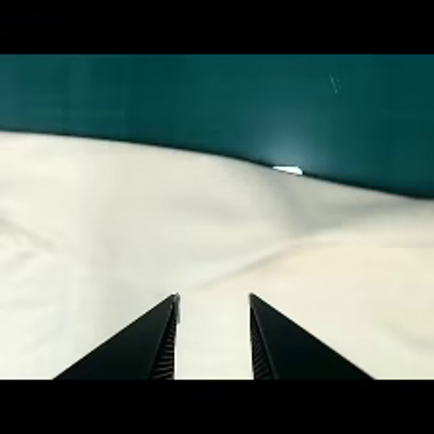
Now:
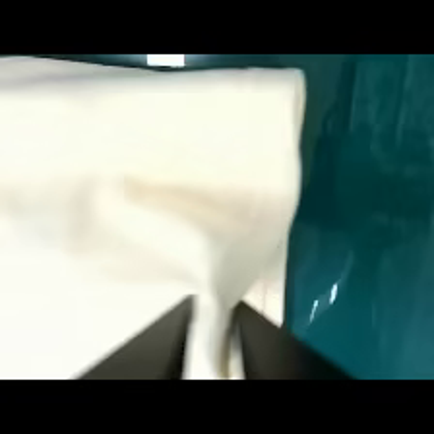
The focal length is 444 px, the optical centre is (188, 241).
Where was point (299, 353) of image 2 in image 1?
on the gripper
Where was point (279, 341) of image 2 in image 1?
on the gripper
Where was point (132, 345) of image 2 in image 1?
on the gripper
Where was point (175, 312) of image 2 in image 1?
on the gripper
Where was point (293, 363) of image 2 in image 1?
on the gripper
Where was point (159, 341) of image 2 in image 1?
on the gripper
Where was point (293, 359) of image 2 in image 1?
on the gripper
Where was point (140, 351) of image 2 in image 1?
on the gripper
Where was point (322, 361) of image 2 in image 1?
on the gripper
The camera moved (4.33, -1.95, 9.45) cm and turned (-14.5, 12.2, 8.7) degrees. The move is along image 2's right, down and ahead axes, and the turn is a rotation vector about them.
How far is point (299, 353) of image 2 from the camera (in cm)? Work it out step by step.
Match in image 1: it moves with the camera, so can't triangulate
Depth by eye: about 11.9 cm
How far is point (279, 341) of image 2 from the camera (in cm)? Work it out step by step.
Match in image 1: it moves with the camera, so can't triangulate
Depth by eye: about 12.6 cm
